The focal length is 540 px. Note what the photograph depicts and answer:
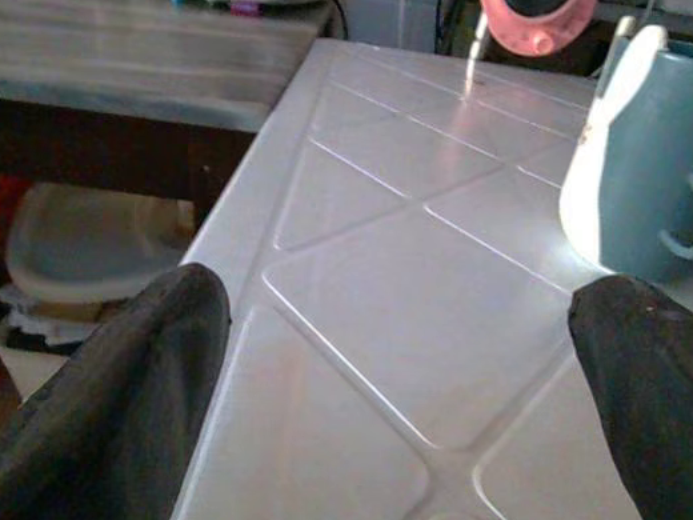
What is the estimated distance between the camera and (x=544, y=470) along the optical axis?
139mm

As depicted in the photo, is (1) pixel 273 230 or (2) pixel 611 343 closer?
(2) pixel 611 343

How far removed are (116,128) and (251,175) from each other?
18.8 centimetres

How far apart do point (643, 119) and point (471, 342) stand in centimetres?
10.7

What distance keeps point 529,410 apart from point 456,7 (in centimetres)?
79.7

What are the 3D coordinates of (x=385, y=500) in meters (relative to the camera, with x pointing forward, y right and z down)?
(0.127, 0.009, 0.057)

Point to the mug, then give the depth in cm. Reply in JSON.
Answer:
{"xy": [679, 151], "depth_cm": 19.3}

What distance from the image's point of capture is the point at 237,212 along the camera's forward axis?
0.800ft

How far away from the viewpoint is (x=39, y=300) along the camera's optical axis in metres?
0.834

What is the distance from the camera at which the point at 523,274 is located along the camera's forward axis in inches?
8.90

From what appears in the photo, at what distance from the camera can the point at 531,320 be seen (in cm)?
19.7

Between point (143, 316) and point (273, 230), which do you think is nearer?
point (143, 316)

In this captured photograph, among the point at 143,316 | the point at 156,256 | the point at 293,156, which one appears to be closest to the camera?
the point at 143,316

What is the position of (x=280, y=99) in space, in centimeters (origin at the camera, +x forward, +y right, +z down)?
(41.0, -5.0, -12.2)

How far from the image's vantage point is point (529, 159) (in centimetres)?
35.3

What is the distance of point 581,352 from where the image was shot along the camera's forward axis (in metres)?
0.097

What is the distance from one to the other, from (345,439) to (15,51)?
0.443 m

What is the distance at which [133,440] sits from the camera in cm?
6.5
